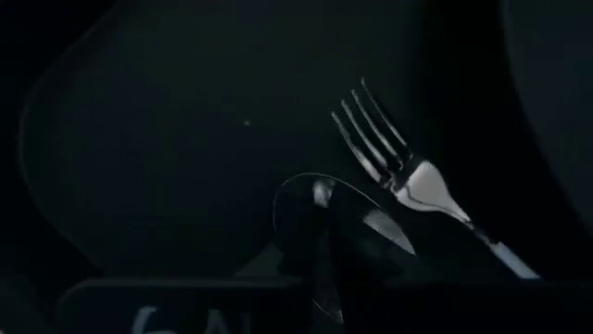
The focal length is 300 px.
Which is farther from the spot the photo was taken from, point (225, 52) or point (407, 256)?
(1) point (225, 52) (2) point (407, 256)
1
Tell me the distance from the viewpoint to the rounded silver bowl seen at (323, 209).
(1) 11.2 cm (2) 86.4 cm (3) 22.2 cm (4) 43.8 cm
1
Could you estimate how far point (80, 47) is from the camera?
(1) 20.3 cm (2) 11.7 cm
2
